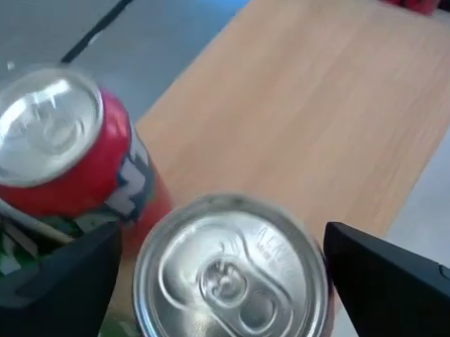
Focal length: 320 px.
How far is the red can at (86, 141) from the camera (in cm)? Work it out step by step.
Real span ~ 5.9 cm
Endpoints: (33, 215), (117, 100)
Span in pixels = sqrt((117 - 33)**2 + (215 - 100)**2) = 142 px
Distance = focal length * real span / span in pixels = 320 * 5.9 / 142 = 13.3 cm
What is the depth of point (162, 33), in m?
1.578
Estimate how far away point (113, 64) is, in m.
1.543
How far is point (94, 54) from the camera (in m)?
1.597
